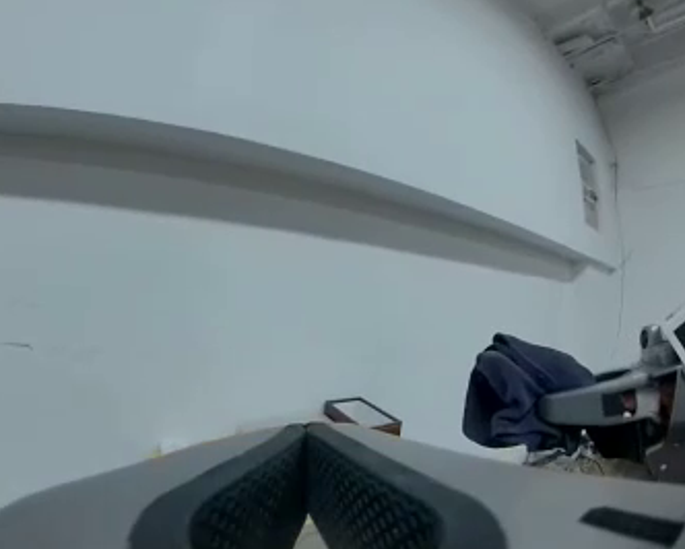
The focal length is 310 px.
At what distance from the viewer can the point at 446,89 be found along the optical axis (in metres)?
1.007

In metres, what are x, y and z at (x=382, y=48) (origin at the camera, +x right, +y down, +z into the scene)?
(0.140, -0.698, 0.849)

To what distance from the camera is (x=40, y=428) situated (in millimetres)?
482

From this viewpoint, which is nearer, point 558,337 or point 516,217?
point 516,217

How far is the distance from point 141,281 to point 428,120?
94.9 centimetres

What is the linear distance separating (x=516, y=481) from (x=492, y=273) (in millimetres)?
1428

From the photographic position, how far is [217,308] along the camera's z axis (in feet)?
2.394

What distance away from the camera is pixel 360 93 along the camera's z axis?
78.9 cm

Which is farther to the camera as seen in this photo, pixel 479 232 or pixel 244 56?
pixel 479 232

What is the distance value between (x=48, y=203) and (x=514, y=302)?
180.8cm

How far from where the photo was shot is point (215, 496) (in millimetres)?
62

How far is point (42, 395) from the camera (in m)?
0.495

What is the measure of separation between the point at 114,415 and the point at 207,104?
74.8cm

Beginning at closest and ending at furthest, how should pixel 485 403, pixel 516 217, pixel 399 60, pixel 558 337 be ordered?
pixel 485 403 < pixel 399 60 < pixel 516 217 < pixel 558 337

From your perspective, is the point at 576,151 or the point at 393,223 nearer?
the point at 393,223

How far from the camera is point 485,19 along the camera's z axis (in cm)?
126.5

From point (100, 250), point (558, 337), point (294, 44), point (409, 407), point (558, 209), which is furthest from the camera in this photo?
point (558, 337)

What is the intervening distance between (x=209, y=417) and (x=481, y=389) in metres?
0.686

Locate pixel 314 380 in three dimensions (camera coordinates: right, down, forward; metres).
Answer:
(-0.077, 0.309, 0.872)

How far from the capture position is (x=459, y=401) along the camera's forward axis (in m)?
1.224

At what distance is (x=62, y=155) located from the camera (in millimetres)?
527

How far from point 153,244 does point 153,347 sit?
24.7cm

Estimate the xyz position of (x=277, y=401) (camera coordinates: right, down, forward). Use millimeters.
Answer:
(-174, 352, 809)
